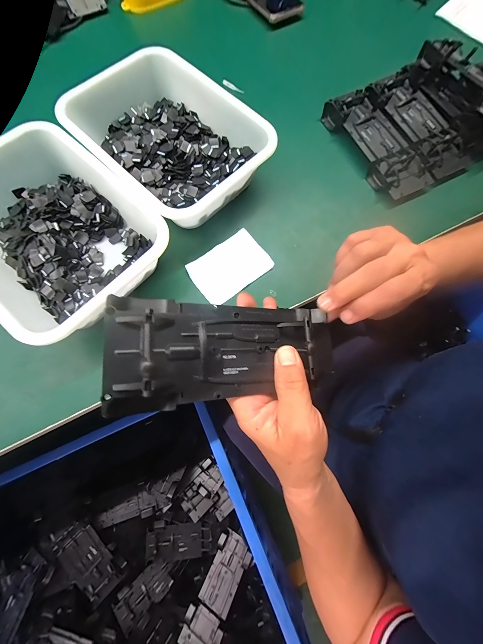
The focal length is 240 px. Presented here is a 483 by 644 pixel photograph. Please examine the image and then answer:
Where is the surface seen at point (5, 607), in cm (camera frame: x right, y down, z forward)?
(-45.3, 54.8, 45.4)

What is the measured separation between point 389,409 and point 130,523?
2.081 feet

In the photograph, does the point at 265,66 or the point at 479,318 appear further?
the point at 479,318

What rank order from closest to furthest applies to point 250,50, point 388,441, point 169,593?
point 388,441
point 250,50
point 169,593

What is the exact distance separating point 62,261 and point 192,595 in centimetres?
77.9

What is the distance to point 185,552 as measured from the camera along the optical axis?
0.567 meters

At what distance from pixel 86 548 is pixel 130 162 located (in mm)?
751

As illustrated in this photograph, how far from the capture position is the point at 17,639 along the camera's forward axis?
0.433 m

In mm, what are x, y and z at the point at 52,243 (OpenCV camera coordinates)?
(-230, -96, 288)

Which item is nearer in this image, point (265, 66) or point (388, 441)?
point (388, 441)

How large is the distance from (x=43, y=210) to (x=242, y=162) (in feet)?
0.863

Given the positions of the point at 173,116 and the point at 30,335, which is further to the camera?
the point at 173,116

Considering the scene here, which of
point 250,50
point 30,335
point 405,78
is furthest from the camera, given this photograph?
point 250,50

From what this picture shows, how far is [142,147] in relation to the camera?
334 mm

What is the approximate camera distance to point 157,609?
514 mm

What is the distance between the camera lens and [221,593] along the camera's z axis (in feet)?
1.710

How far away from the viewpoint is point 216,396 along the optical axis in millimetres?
164

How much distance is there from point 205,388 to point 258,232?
0.787 feet

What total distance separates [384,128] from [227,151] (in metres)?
0.242

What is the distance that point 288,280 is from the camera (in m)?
0.317

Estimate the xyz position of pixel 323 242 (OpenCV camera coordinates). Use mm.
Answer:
(115, -110, 329)

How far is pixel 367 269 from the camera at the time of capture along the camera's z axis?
7.34 inches

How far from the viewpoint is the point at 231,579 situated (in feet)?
1.741
